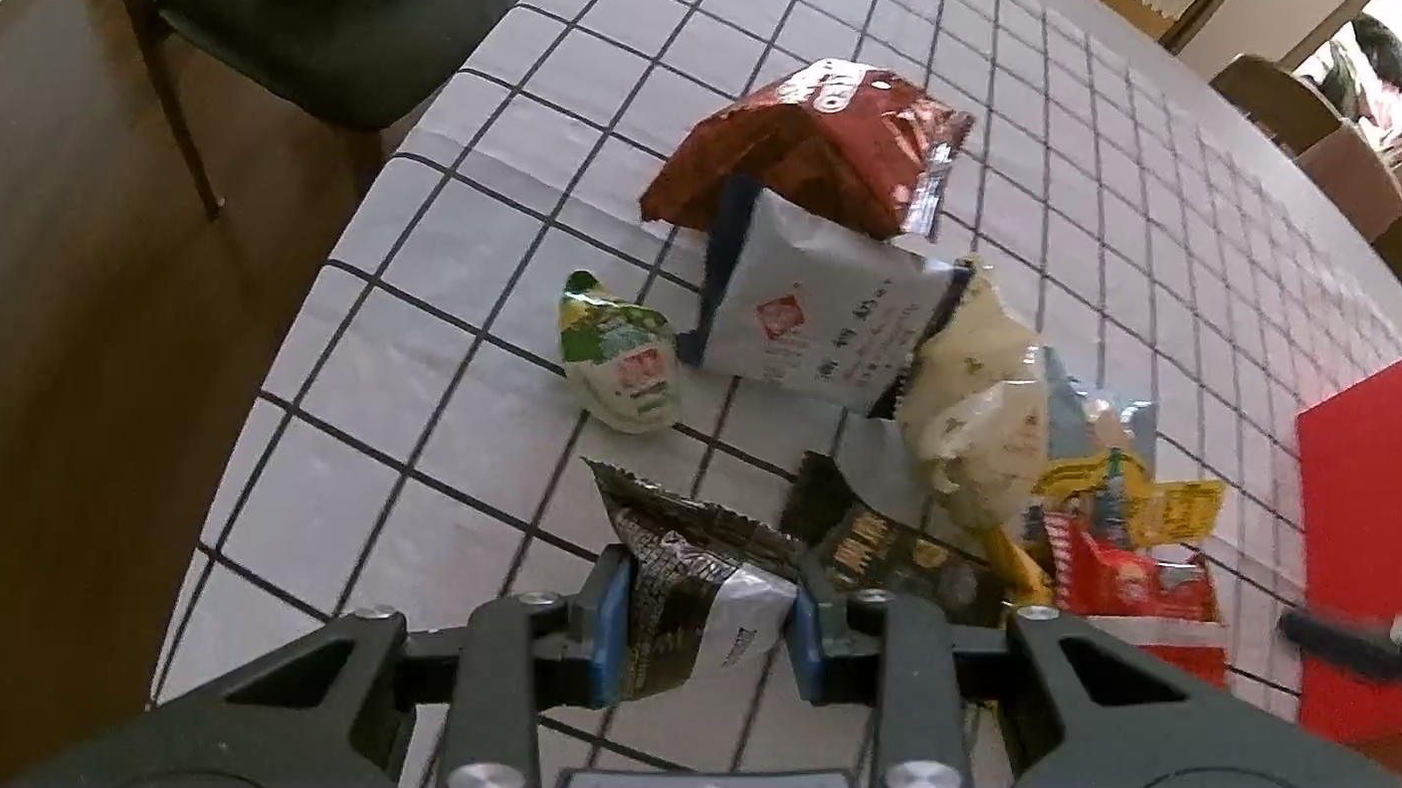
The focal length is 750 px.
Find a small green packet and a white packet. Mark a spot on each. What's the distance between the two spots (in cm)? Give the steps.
Small green packet: pixel (620, 370), depth ≈ 21.0 cm
White packet: pixel (814, 320), depth ≈ 21.3 cm
Gap across the image ≈ 5.7 cm
Depth gap = 21.3 − 21.0 = 0.3 cm
Straight-line distance = √(gap across the image² + depth gap²) = √(5.7² + 0.3²) = 5.7 cm
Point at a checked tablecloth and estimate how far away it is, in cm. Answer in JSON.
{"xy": [476, 440], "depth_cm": 20.4}
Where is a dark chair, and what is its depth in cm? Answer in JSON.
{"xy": [316, 2], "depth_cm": 61.1}
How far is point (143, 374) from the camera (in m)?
0.840
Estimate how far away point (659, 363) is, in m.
0.216
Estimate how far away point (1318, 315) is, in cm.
41.9
